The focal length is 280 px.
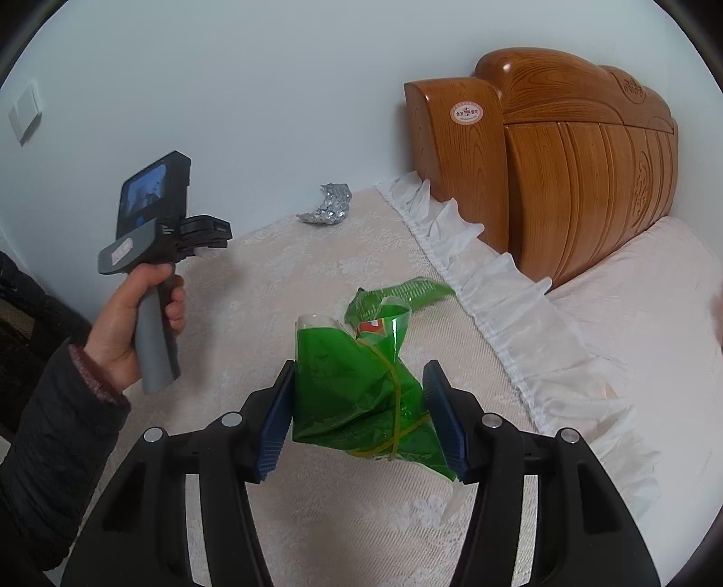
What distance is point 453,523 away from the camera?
152 millimetres

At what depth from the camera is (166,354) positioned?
18.0 cm

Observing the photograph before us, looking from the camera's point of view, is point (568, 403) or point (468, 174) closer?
point (568, 403)

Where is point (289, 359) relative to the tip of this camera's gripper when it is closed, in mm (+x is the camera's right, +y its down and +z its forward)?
(-77, 30, 160)

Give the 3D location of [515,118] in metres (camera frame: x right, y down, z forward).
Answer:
(0.260, -0.300, 0.341)

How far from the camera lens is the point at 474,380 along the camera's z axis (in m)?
0.229

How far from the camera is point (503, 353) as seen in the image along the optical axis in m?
0.235

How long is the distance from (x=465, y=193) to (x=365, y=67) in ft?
0.861

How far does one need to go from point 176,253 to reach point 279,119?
293 millimetres

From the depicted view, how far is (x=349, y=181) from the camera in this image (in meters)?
0.467

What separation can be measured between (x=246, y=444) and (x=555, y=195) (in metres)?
0.572

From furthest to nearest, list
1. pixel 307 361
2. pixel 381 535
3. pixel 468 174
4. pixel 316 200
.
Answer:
pixel 316 200, pixel 468 174, pixel 381 535, pixel 307 361

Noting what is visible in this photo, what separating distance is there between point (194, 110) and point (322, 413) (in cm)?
45.3

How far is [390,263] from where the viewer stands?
1.154 ft

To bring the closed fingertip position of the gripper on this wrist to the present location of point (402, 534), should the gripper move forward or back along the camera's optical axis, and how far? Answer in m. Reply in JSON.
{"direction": "forward", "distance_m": 0.026}

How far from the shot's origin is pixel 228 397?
27.0cm

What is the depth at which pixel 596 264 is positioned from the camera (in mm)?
619

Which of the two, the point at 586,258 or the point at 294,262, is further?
the point at 586,258

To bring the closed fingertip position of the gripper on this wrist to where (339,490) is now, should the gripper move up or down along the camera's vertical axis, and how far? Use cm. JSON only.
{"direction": "down", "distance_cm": 12.3}

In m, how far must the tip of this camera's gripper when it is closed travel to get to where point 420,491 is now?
0.134

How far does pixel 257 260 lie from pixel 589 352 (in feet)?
1.481

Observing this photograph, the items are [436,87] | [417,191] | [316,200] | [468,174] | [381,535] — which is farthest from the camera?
[316,200]

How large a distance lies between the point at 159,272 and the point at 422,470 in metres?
0.261

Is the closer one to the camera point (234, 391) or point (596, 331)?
point (234, 391)

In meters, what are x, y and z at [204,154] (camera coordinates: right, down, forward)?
(-0.250, -0.230, 0.353)

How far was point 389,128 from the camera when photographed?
0.414 metres

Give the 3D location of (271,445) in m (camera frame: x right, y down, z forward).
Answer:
(-0.028, 0.047, 0.075)
